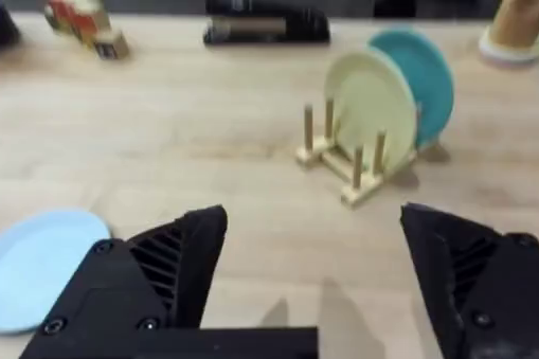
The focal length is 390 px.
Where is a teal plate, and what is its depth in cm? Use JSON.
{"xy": [425, 82], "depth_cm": 34.6}
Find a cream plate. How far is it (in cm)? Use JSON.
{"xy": [371, 106], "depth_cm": 34.3}
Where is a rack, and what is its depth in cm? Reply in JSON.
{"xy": [333, 148], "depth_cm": 40.1}
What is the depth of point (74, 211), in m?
0.360
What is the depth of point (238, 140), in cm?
42.8
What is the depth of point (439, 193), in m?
0.369
